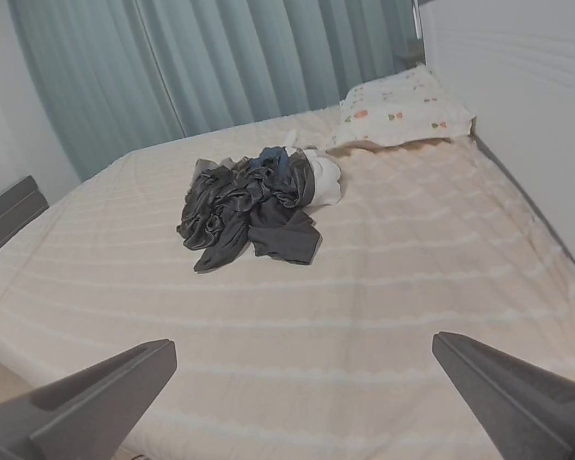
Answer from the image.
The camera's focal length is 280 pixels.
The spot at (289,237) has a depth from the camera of 0.556 m.
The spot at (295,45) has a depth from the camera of 1.473 m.
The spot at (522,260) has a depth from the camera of 0.354 m.
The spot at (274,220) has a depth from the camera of 0.605 m.
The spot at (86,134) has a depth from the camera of 2.254 m.
